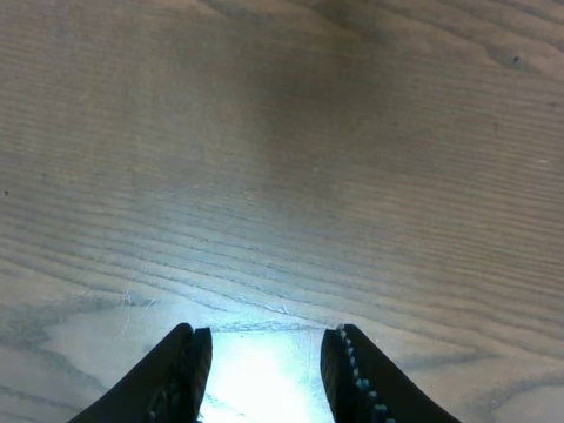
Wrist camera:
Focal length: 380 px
How far is pixel <252, 60> away from pixel <4, 147> (inches)?
6.4
How far off is pixel <561, 138> from pixel <378, 288> (inches)?
5.9
Straight-line distance, pixel <233, 82> to pixel <485, 223> (inches)?
7.2
From where this photo was taken, how far away is pixel <561, 138> (inches)?
9.7
Compute the depth of pixel <223, 155> in camera coordinates. Measure in inches.
9.3
How much distance separates the camera from pixel <378, 288> (inches)?
9.7
Please report the distance between the lens and pixel <233, 82>. Measure in inches.
9.2
Tell me the distance from the viewpoint to pixel <485, 223>. Measure in inches.
9.7
